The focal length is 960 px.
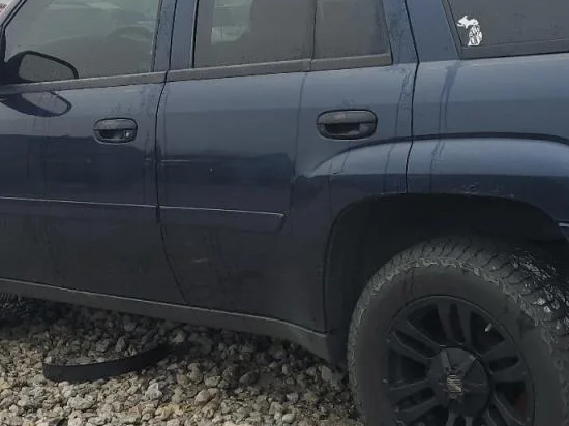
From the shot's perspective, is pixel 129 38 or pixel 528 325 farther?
pixel 129 38

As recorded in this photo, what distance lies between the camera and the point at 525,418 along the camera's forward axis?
258 cm

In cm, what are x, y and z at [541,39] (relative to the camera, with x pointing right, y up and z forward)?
(68, 46, 250)

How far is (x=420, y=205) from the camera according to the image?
111 inches

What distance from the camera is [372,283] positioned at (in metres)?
2.85

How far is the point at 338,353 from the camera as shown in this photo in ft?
10.1

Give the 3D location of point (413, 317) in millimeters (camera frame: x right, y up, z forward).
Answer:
(371, -303, 2755)

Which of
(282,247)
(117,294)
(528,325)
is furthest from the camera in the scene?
(117,294)

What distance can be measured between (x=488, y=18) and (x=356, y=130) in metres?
0.50

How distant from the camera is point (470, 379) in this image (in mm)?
2659

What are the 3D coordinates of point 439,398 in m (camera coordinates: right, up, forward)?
(0.44, -0.53, 2.74)

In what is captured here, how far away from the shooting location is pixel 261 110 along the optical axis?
3.07m

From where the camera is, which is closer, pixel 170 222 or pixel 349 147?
pixel 349 147

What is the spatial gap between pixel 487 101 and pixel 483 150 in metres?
0.13

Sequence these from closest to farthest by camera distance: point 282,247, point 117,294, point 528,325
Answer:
point 528,325 → point 282,247 → point 117,294

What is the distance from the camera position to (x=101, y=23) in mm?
3741

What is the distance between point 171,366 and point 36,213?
0.85 meters

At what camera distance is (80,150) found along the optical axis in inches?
143

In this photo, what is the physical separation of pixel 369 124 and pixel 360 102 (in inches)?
3.0

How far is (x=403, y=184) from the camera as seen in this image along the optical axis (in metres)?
2.68

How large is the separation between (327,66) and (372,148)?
334mm

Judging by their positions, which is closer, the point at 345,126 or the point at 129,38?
the point at 345,126

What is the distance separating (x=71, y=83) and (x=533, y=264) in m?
1.99
